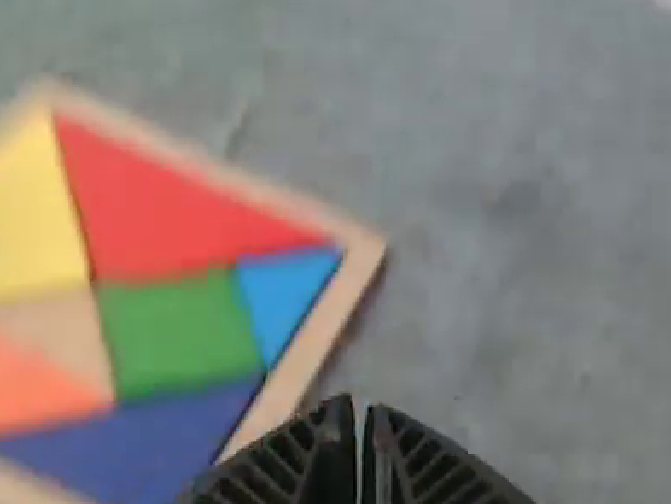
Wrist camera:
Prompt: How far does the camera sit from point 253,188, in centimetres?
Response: 24.1 cm.

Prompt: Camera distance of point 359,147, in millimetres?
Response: 264 mm.

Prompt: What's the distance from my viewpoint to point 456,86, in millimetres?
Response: 292 mm.

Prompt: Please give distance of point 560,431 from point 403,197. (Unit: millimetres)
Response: 91 mm.

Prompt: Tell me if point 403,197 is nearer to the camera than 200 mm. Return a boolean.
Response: False

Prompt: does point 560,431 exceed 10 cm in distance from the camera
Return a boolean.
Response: True

